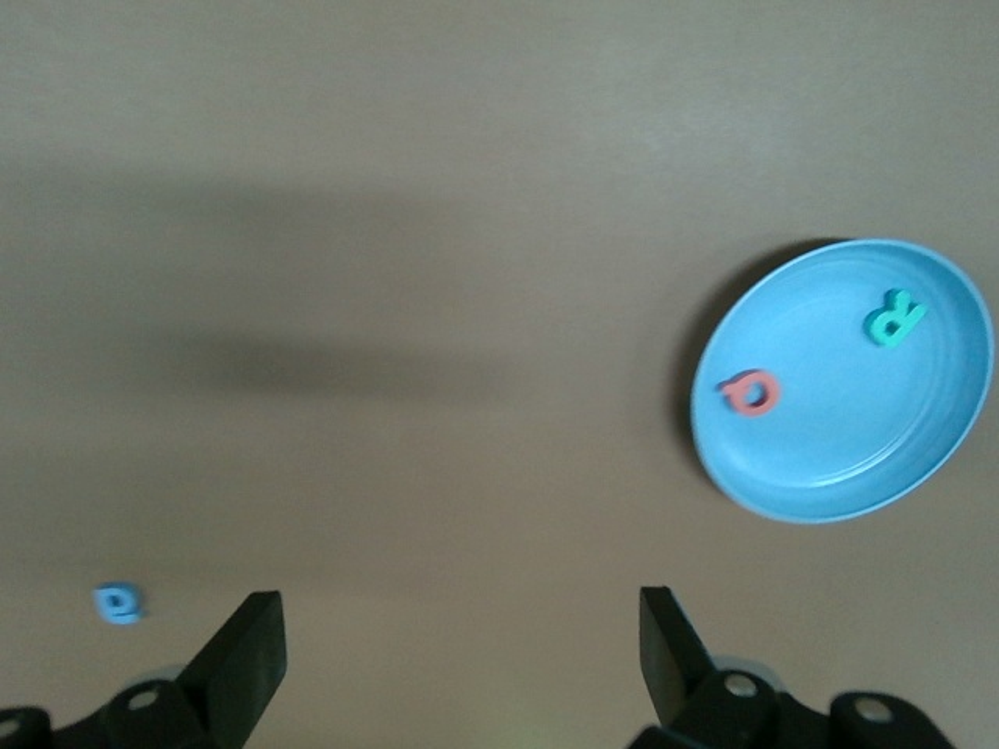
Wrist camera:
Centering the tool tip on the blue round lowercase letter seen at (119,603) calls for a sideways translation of 10.6 inches to the left.
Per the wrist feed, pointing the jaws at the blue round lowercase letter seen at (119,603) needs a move down.
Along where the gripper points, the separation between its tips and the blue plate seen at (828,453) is 10.2 inches.
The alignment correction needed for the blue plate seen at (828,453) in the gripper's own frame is 9.6 inches to the right and 1.0 inches down.
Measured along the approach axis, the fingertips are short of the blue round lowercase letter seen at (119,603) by 10.5 inches.
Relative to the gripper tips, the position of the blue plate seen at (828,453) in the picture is higher.
